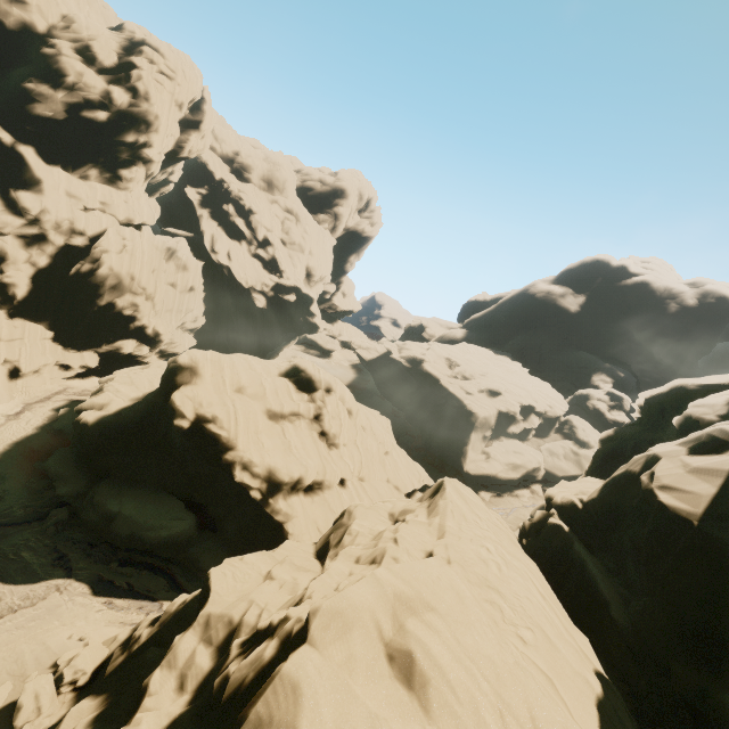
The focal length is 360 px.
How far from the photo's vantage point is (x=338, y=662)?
22.6 feet

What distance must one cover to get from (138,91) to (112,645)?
48.3 meters

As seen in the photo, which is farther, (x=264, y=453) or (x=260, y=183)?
(x=260, y=183)

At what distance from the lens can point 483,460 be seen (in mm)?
46406

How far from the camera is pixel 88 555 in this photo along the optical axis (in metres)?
19.5

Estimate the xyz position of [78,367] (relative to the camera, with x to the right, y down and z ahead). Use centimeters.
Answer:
(-3009, 30, 3828)

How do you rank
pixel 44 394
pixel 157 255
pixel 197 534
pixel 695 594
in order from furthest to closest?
pixel 157 255
pixel 44 394
pixel 197 534
pixel 695 594

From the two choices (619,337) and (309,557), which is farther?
(619,337)

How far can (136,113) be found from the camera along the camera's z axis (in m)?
38.0

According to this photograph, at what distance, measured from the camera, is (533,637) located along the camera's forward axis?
9.47 meters

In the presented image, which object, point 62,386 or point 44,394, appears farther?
point 62,386

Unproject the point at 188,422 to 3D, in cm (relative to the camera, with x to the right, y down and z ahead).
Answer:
(-993, 325, 2056)

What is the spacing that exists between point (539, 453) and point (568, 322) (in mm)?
42461

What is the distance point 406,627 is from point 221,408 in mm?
16809

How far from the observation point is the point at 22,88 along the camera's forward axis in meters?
33.6

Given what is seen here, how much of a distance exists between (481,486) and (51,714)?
41259mm

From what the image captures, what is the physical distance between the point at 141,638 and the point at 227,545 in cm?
888

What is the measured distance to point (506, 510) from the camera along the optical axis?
1661 inches

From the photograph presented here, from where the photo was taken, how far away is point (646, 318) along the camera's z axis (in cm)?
7625

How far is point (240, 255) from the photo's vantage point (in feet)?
191

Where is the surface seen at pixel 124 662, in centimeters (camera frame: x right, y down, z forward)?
(-836, 1038, 1270)

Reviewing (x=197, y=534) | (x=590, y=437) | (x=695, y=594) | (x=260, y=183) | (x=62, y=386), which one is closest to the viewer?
(x=695, y=594)

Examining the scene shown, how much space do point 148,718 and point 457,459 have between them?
4175cm
